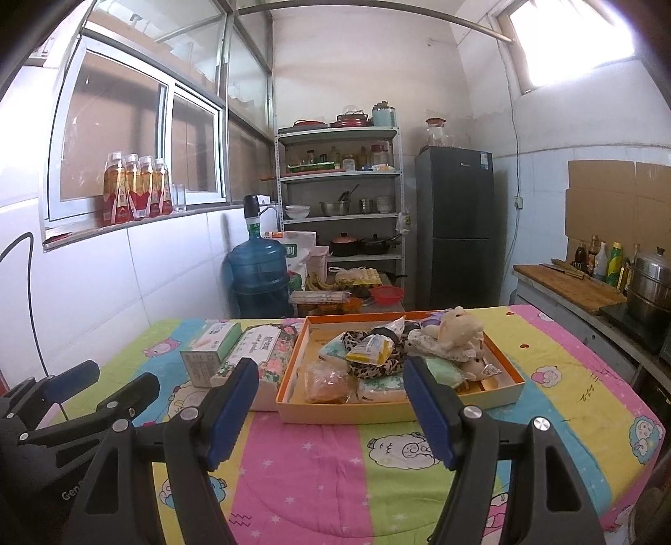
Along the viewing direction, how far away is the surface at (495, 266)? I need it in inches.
74.0
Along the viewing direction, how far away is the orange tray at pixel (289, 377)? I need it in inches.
12.4
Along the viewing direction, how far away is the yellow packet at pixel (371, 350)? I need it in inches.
11.8
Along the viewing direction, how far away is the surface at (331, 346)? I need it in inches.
14.5
